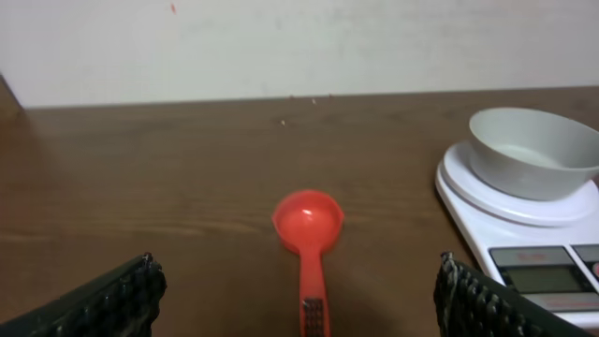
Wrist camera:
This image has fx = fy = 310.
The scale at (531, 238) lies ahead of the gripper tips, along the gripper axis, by 0.140 m.
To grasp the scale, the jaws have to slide right.
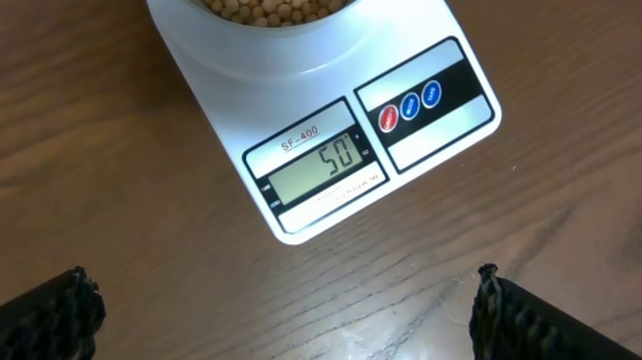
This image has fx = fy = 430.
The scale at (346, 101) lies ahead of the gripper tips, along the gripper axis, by 0.160 m.
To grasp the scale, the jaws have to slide right.
